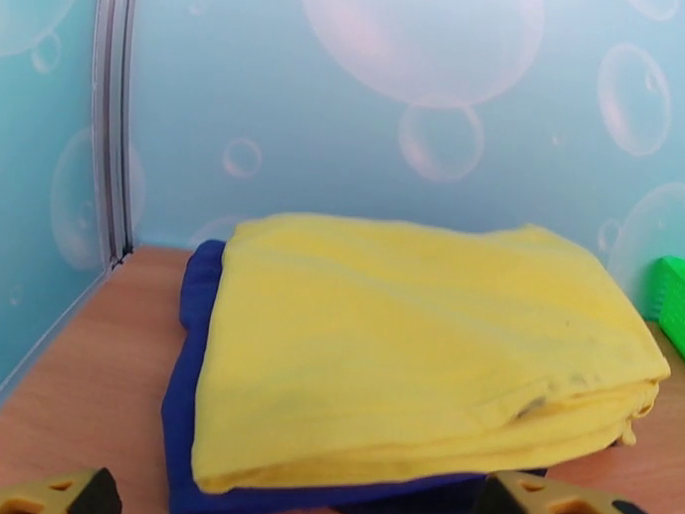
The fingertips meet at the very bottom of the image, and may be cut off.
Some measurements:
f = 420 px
Please find the distance between the yellow cloth at (379, 351) and the gripper's fingertips. Answer in cm. Round it. Answer in JSON.
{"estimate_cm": 15}
